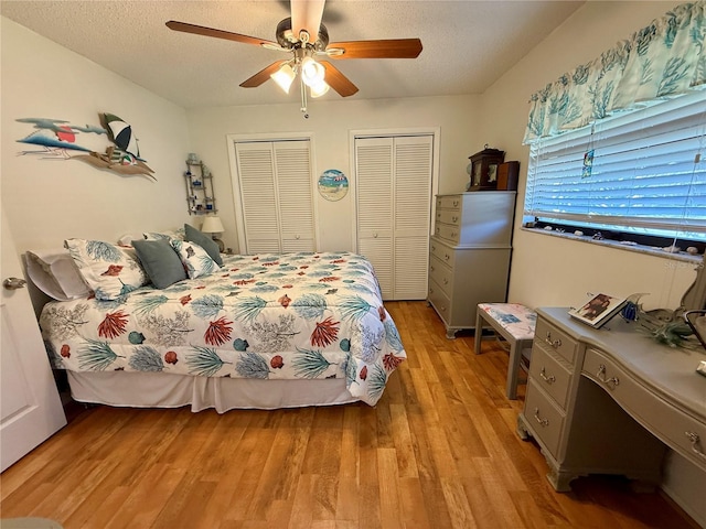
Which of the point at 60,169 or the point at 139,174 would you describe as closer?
the point at 60,169

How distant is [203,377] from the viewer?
178 centimetres

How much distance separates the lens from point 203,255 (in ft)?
7.86

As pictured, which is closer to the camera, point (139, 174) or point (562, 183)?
point (562, 183)

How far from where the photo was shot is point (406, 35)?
78.5 inches

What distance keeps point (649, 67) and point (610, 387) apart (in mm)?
1376

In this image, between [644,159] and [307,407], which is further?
[307,407]

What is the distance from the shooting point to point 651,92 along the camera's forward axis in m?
1.24

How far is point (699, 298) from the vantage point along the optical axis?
103cm

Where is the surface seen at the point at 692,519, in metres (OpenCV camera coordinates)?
(1.39, 1.05, 1.17)

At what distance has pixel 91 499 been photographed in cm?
130

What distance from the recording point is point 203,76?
8.37 ft

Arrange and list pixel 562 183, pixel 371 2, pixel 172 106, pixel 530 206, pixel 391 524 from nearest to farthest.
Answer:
pixel 391 524, pixel 371 2, pixel 562 183, pixel 530 206, pixel 172 106

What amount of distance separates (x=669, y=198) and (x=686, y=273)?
0.34 m

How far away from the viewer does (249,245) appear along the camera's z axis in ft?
12.1

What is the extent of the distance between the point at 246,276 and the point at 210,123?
2219 mm

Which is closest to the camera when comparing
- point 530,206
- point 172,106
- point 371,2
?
point 371,2

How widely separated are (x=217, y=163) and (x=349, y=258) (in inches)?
81.0

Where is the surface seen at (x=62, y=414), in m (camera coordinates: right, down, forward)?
(-1.75, 0.91, 1.72)

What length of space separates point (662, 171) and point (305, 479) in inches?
86.1

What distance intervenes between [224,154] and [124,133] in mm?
1104

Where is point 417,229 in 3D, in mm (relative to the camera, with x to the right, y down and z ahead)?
(800, -431, 3551)

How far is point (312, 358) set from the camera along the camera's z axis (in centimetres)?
170
